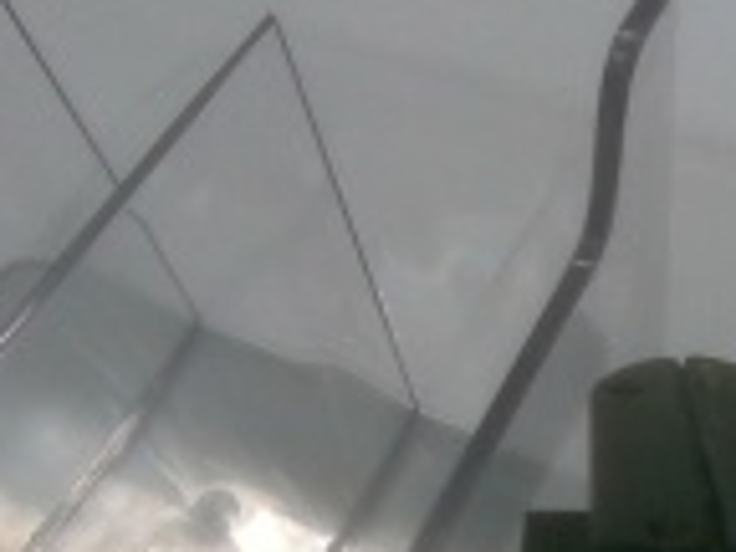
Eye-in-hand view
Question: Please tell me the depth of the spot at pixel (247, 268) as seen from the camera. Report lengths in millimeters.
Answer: 206 mm

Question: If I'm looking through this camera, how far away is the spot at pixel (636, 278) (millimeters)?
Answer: 186 mm

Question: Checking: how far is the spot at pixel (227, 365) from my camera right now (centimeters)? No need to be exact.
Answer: 19 cm

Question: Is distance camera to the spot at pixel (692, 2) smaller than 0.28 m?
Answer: yes

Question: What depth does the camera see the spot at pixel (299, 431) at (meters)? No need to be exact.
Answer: 0.18 m

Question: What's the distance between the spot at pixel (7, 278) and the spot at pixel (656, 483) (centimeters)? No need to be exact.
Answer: 16 cm

